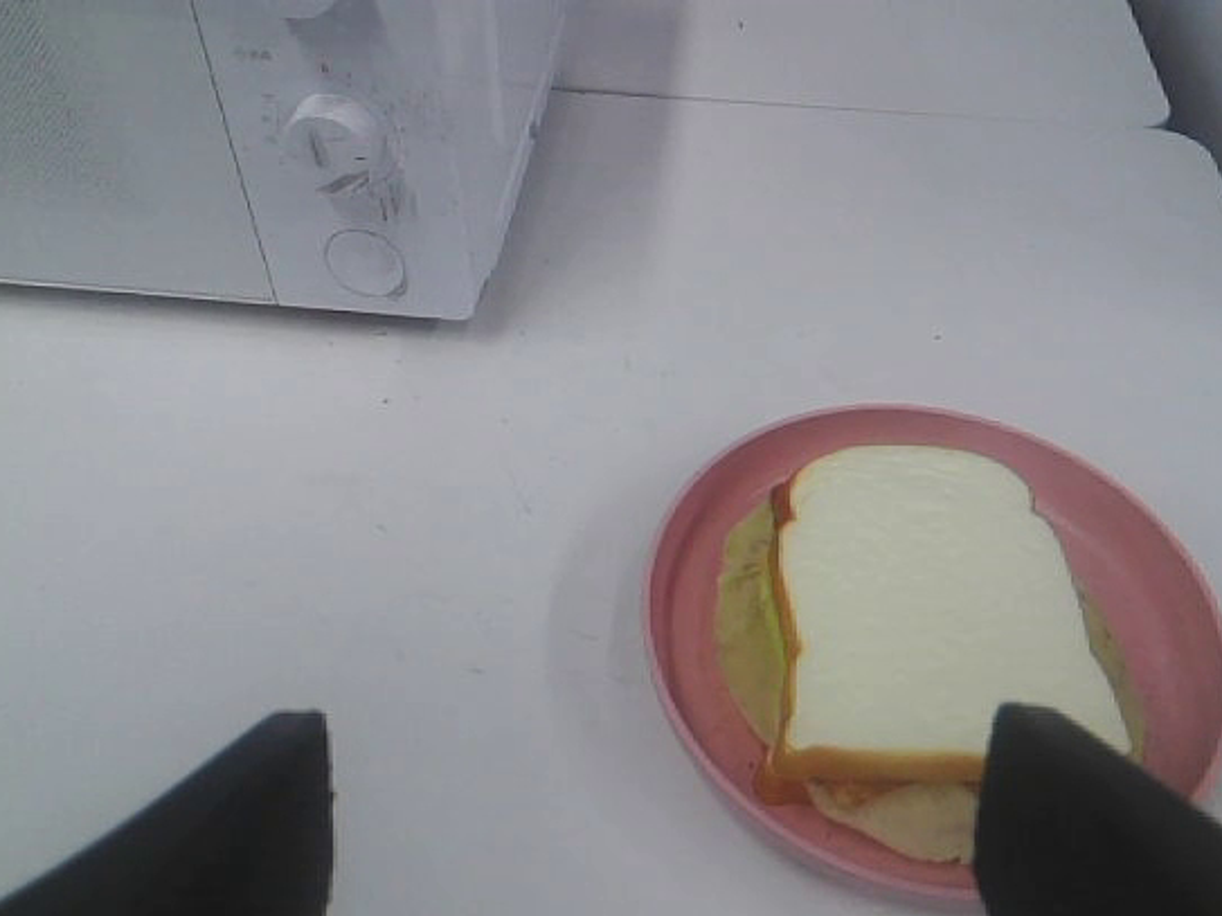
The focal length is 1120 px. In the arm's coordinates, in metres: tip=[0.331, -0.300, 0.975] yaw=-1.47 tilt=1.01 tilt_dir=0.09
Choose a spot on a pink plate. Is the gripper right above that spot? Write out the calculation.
Pink plate: at (692, 642)
Spot straight below the gripper: below the image
Offset right in the image ≈ 0.025 m
Offset up in the image ≈ 0.159 m
Image right, in the arm's axes = (cos(yaw), sin(yaw)) = (cos(-1.47), sin(-1.47)) = (0.101, -0.995)
Image up, in the arm's axes = (-sin(yaw), cos(yaw)) = (0.995, 0.101)
Move = offset right · image right + offset up · image up = 0.025 · (0.101, -0.995) + 0.159 · (0.995, 0.101) = (0.161, -0.009) m
Target = tip + move = (0.331, -0.300) + (0.161, -0.009) = (0.492, -0.309) m
Distance to move = √(0.161² + (-0.009)²) = 0.161 m
Lined up (within 0.02 m)? 0.161 ≥ 0.02, so no
